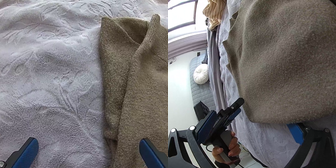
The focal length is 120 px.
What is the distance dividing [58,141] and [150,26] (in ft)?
0.746

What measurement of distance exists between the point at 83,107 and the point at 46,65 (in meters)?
0.073

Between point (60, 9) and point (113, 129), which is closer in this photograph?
point (113, 129)

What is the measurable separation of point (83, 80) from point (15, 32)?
0.143 meters

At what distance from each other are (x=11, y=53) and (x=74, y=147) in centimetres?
15.7

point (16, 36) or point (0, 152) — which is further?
point (16, 36)

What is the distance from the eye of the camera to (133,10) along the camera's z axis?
0.215m

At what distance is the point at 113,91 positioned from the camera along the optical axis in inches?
5.89

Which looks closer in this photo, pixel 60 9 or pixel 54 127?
pixel 54 127

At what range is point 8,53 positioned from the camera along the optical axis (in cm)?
15.6

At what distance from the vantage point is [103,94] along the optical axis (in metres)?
0.155

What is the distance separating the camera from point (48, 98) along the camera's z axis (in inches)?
5.61

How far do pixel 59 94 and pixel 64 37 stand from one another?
0.282ft

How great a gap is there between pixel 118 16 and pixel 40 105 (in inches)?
8.04

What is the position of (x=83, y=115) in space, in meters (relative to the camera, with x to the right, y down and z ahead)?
(-0.001, 0.037, 0.142)

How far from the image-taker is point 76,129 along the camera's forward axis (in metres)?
0.137

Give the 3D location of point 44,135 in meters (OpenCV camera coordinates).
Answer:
(-0.048, 0.060, 0.132)

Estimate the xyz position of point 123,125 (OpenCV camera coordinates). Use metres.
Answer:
(0.047, 0.049, 0.134)

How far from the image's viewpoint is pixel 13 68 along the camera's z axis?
150mm

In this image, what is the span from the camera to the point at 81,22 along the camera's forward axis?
183 mm

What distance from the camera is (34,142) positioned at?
10.4cm
